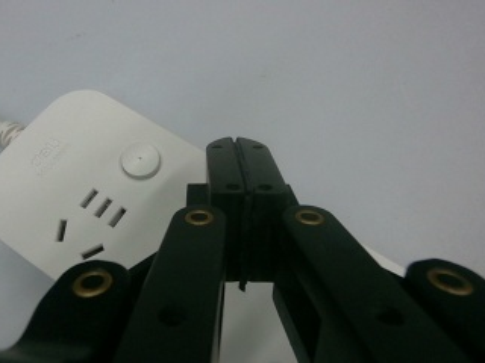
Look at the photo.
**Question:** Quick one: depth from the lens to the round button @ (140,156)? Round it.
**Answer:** 12 cm

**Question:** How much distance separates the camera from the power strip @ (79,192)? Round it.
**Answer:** 12 cm

